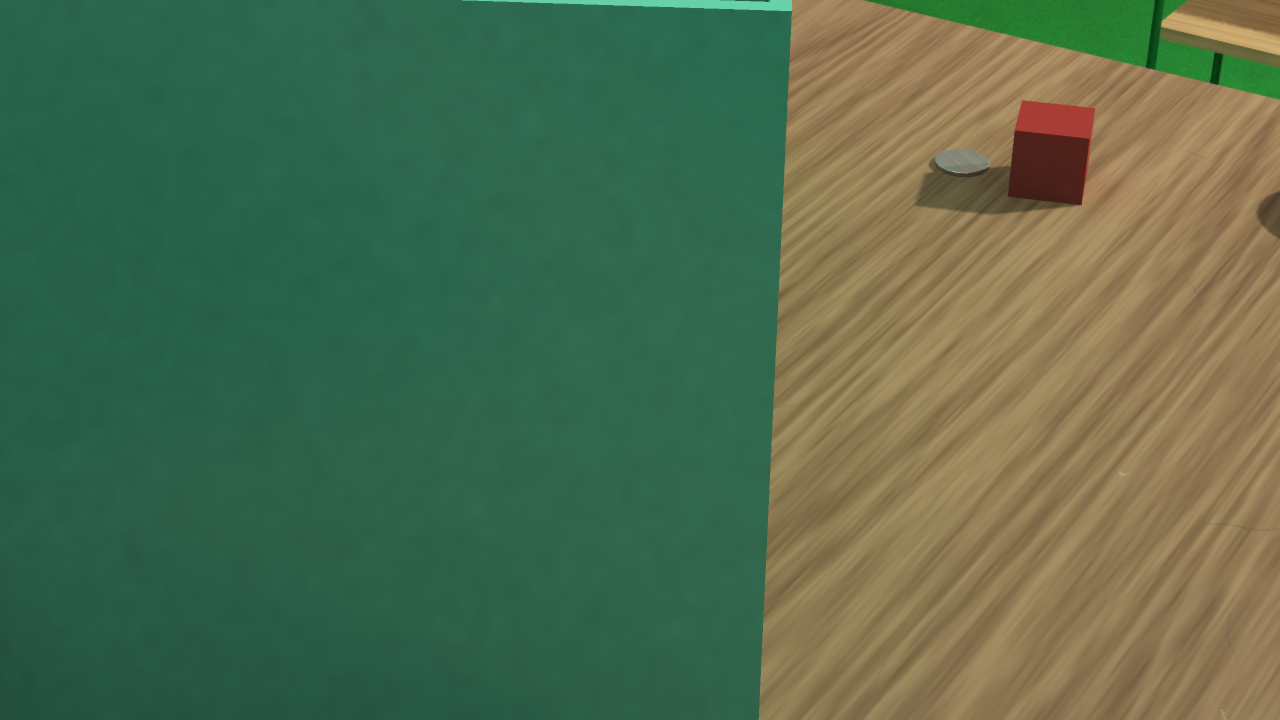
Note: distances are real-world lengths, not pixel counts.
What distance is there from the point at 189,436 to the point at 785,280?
0.332 meters

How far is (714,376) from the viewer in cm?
53.3

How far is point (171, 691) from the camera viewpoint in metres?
0.593

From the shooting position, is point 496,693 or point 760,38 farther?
point 496,693

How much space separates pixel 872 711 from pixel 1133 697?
74mm

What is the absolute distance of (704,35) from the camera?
0.489 metres

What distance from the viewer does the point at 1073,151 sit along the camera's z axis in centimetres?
88.0

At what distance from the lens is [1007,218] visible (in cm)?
88.1

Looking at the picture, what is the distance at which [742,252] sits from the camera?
516 millimetres

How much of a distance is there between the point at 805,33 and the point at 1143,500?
38.0 cm

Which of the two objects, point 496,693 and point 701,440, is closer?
point 701,440

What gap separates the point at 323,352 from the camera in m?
0.537

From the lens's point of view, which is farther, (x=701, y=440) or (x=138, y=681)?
(x=138, y=681)

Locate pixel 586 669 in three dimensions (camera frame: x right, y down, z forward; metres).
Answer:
(-0.014, 0.079, 0.581)

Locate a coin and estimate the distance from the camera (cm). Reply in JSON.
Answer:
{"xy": [962, 163], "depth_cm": 91.7}

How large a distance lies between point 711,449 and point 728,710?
0.262 ft

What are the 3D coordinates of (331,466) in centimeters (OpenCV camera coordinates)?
(-7.5, 2.6, 55.3)

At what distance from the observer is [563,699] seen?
0.586 meters
